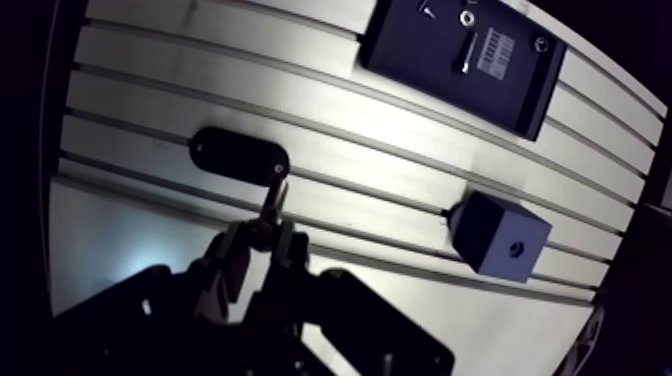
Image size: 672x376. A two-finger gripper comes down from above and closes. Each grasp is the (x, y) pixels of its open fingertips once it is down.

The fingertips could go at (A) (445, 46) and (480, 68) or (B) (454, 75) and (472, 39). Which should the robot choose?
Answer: A

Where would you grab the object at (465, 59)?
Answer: [[454, 45], [476, 59]]

